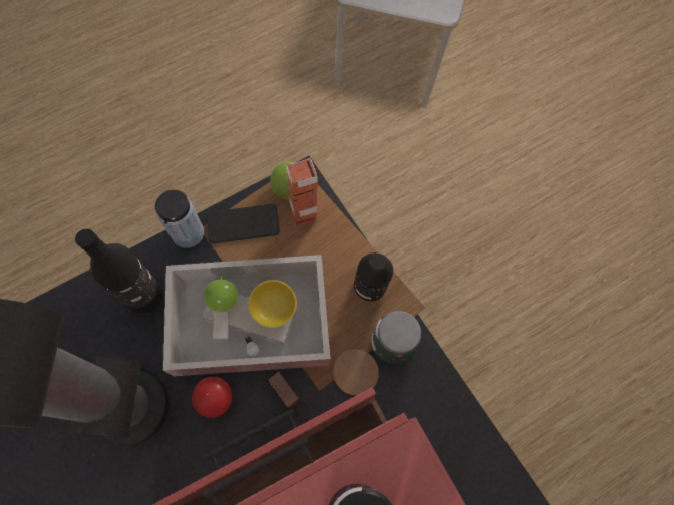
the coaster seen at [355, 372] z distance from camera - 100 centimetres
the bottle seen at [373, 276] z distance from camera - 96 centimetres
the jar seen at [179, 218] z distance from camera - 96 centimetres
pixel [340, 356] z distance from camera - 101 centimetres
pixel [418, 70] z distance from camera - 230 centimetres
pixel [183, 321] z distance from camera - 102 centimetres
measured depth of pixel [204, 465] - 93 centimetres
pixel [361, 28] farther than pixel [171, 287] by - 141 centimetres
